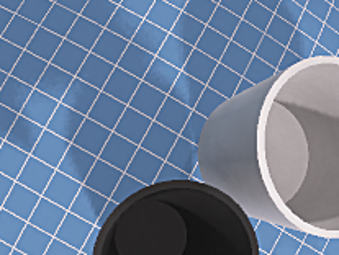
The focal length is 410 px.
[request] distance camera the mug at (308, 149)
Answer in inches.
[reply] 9.5
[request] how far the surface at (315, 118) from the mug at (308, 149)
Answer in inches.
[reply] 1.0
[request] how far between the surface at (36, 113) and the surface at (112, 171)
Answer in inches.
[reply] 2.1
